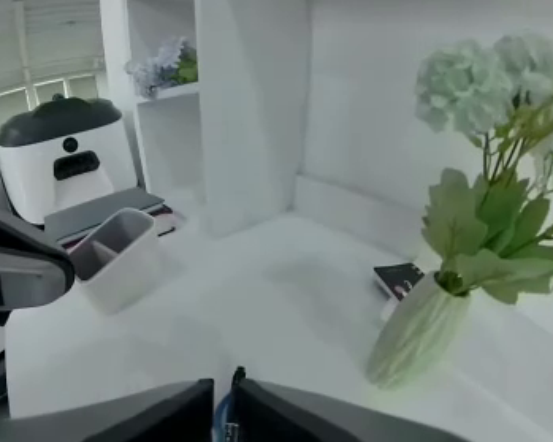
Input: How far away does the point at (94,121) sit from the point where this was shot? Answer in mm.
Output: 681 millimeters
Input: Compute the norm of the vector from the point at (130,360) to the point at (94,121). Answer in mm.
Output: 858 millimeters
Input: Is the point at (130,360) less than 100 millimeters away from where the picture was taken? True or false?
Output: false
